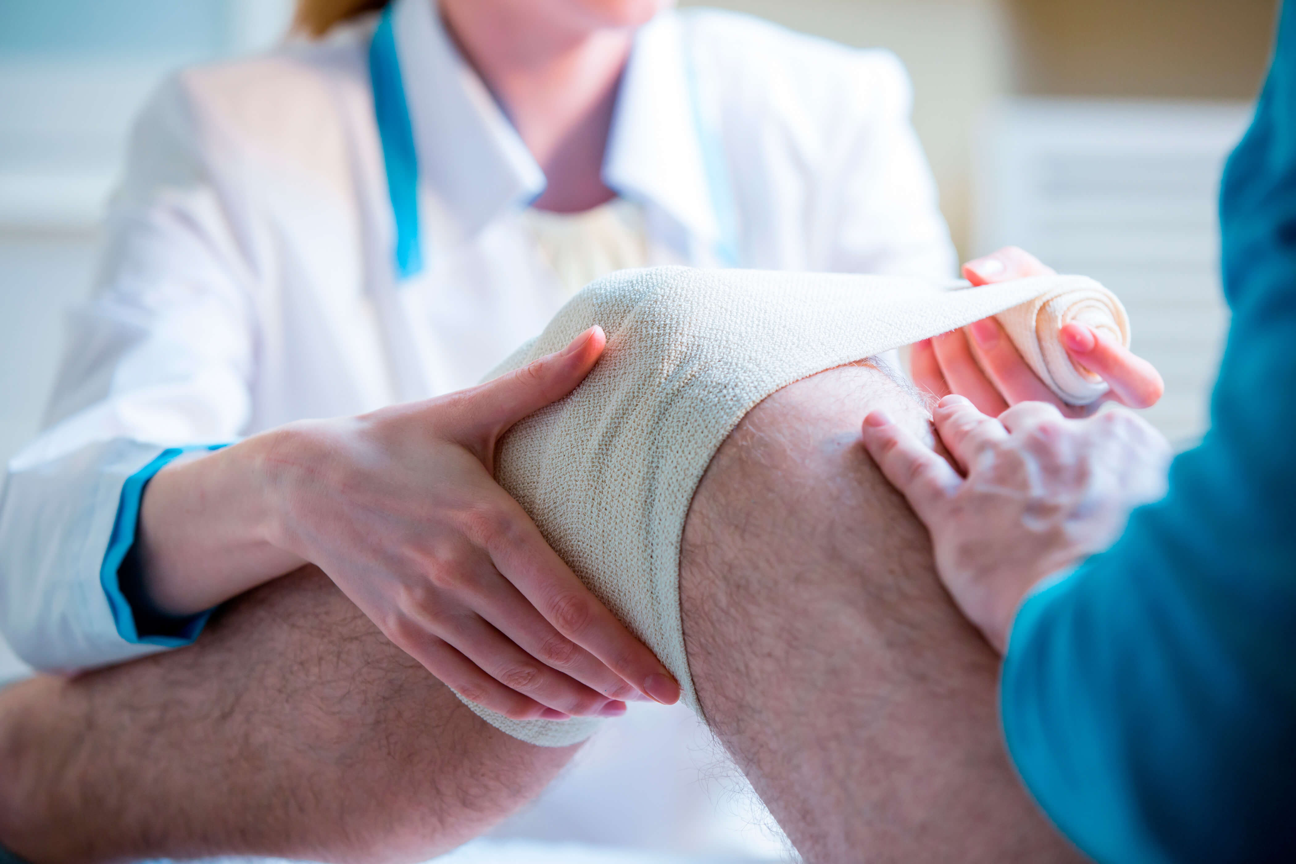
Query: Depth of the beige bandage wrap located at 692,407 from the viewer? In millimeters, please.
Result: The beige bandage wrap located at 692,407 has a depth from the camera of 529 millimeters.
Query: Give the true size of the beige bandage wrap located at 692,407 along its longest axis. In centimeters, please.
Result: The longest side of the beige bandage wrap located at 692,407 is approximately 28.0 centimeters.
